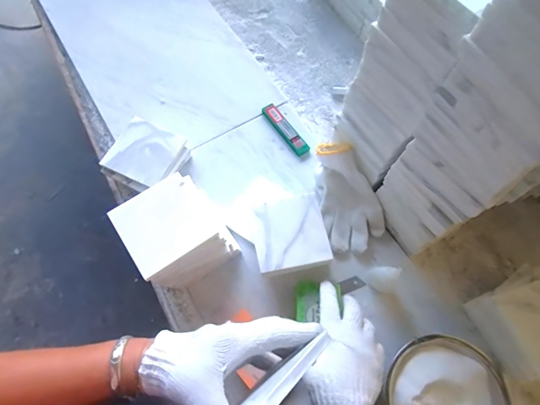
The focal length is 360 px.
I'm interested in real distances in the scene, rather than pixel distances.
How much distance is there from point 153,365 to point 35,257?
1431 mm

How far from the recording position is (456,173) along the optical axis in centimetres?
35.7

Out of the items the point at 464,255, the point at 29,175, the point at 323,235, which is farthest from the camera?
the point at 29,175

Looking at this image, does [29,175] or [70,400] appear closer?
[70,400]

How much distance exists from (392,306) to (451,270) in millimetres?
114

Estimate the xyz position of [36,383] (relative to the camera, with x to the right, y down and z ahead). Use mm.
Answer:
(-207, 160, 314)

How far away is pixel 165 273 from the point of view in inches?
16.88

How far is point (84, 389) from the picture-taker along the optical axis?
32.3 centimetres

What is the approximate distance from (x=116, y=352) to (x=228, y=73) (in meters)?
0.521

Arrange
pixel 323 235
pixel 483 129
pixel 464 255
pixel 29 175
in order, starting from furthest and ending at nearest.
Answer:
pixel 29 175 > pixel 464 255 > pixel 323 235 > pixel 483 129

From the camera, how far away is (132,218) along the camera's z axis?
44.3cm

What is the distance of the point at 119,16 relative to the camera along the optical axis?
2.473ft

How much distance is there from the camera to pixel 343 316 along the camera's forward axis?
44.7cm

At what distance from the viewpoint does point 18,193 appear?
4.910 feet

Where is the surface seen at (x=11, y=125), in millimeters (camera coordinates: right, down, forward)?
(-1215, -360, 1668)

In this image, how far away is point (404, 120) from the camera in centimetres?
38.3

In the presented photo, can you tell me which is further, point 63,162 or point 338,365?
point 63,162

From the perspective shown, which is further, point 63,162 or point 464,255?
point 63,162

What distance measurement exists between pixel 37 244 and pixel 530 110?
5.589 feet

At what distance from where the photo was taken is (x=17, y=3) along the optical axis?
187.0cm

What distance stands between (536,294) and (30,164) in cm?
180.1

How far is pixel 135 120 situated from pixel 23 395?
0.424 meters

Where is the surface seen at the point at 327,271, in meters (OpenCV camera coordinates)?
(0.084, 0.100, 0.519)
